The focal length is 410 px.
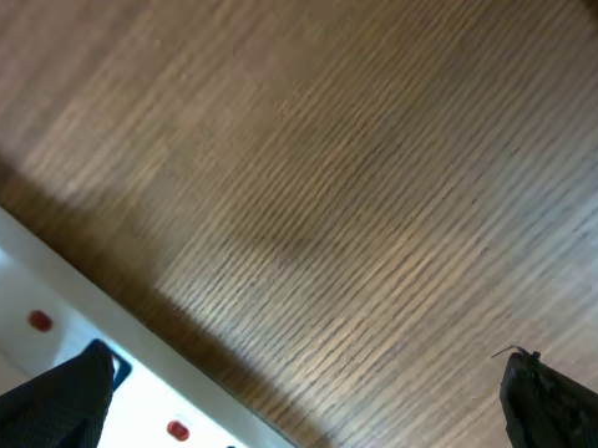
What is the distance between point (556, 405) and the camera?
0.074m

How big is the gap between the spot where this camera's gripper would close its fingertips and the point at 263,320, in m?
0.050

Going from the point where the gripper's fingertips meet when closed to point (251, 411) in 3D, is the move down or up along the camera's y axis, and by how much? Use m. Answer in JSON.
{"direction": "down", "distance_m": 0.034}

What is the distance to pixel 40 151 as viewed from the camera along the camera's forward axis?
0.139m

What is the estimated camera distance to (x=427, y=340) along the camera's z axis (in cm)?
14.0

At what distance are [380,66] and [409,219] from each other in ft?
0.165

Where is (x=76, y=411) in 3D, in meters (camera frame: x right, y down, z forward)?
(-0.044, 0.037, 0.081)

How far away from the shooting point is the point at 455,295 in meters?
0.137

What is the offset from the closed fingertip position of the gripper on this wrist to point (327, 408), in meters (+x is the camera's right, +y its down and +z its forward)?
(0.008, 0.033, 0.052)

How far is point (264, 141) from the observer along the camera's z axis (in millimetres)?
134

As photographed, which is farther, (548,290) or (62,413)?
(548,290)

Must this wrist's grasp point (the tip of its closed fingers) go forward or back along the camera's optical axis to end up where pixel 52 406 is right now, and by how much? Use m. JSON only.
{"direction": "back", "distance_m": 0.021}

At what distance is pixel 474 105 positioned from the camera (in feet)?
0.419

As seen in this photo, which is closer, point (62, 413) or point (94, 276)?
point (62, 413)

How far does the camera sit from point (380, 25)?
126 mm

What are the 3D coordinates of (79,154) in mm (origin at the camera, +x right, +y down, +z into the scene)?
(-75, -24, 138)

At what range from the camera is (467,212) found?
133 mm

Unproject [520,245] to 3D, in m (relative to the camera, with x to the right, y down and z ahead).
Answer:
(0.074, 0.007, 0.133)

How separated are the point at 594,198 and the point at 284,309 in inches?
4.33

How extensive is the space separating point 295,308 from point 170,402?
0.165ft

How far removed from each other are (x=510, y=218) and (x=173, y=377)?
0.123 meters

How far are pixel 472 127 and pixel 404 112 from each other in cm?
2.3

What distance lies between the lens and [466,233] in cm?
13.4
